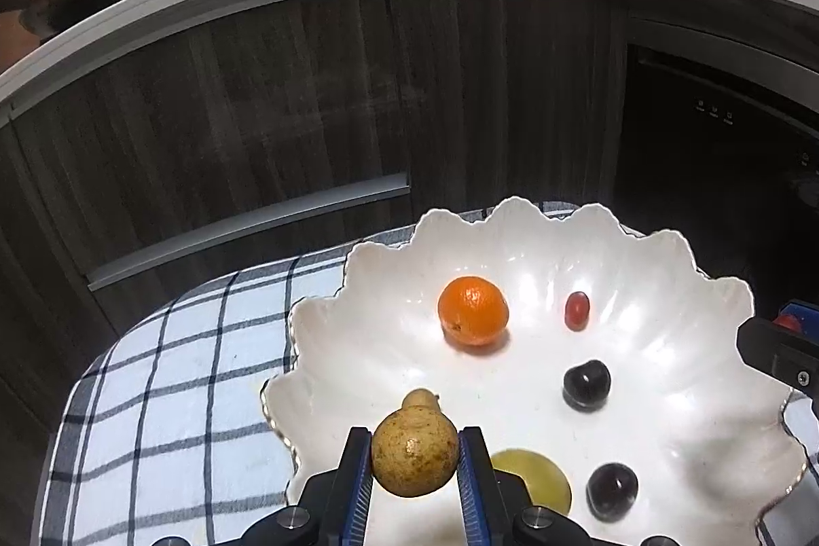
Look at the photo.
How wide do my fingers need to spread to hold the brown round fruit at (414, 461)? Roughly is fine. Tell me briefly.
Around 1 inch across.
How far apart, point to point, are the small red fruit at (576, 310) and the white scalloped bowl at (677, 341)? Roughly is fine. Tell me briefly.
Roughly 3 inches.
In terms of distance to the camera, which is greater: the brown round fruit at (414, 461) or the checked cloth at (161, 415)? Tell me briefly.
The checked cloth.
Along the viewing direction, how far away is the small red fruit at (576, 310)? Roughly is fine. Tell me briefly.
About 11 inches.
